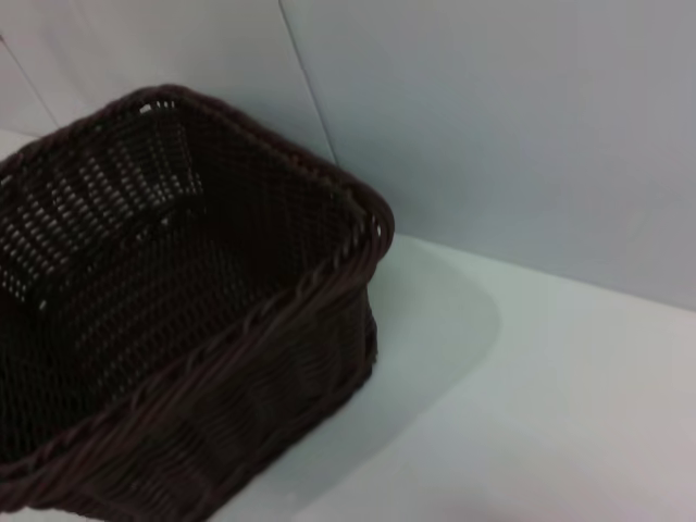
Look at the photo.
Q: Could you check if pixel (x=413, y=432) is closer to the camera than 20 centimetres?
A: No
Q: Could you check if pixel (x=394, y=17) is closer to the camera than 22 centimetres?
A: No
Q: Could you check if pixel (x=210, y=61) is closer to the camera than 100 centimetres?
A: Yes
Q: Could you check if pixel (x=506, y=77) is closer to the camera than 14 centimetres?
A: No
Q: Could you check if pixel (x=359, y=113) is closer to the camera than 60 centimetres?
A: Yes
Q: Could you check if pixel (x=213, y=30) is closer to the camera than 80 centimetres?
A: Yes
